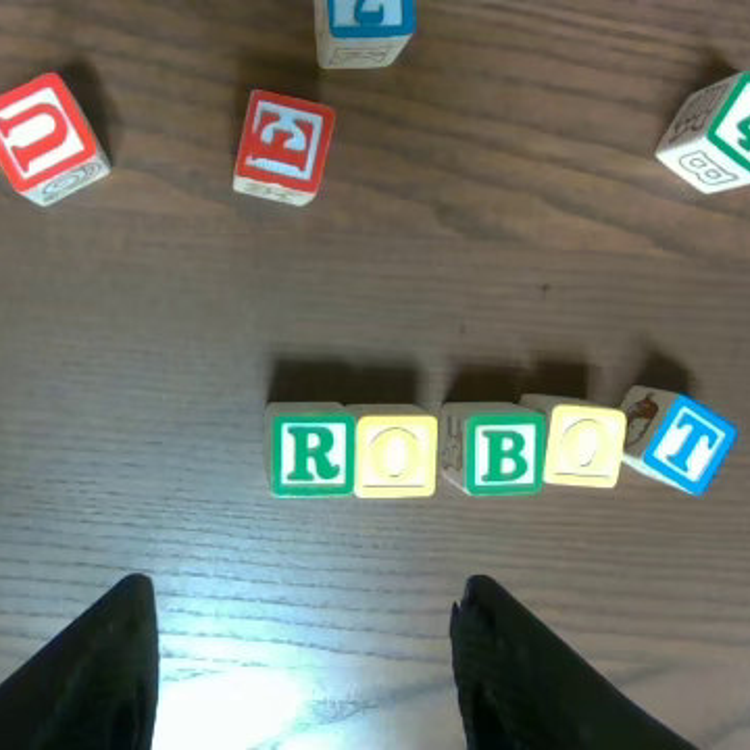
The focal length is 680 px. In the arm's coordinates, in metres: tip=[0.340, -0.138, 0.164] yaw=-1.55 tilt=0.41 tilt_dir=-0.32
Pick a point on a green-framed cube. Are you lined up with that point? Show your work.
Green-framed cube: pixel (311, 428)
Spot straight below the gripper: (235, 429)
Error right in the picture ≈ 0.025 m
Error up in the picture ≈ 0.004 m
Picture right, in the arm's axes = (cos(yaw), sin(yaw)) = (cos(-1.55), sin(-1.55)) = (0.021, -1.000)
Picture up, in the arm's axes = (-sin(yaw), cos(yaw)) = (1.000, 0.021)
Move = error right * picture right + error up * picture up = 0.025 * (0.021, -1.000) + 0.004 * (1.000, 0.021) = (0.005, -0.025) m
Target = tip + move = (0.340, -0.138) + (0.005, -0.025) = (0.345, -0.163) m
Length of the move = sqrt(0.005^2 + (-0.025)^2) = 0.025 m
Lined up (within 0.02 m)? 0.025 >= 0.02, so no
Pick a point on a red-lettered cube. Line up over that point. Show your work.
Red-lettered cube: pixel (34, 123)
Spot straight below the gripper: (235, 429)
Error right in the picture ≈ -0.067 m
Error up in the picture ≈ 0.105 m
Picture right, in the arm's axes = (cos(yaw), sin(yaw)) = (cos(-1.55), sin(-1.55)) = (0.021, -1.000)
Picture up, in the arm's axes = (-sin(yaw), cos(yaw)) = (1.000, 0.021)
Move = error right * picture right + error up * picture up = -0.067 * (0.021, -1.000) + 0.105 * (1.000, 0.021) = (0.104, 0.069) m
Target = tip + move = (0.340, -0.138) + (0.104, 0.069) = (0.444, -0.069) m
Length of the move = sqrt(0.104^2 + 0.069^2) = 0.125 m
Lined up before moving (within 0.02 m)? 0.125 >= 0.02, so no
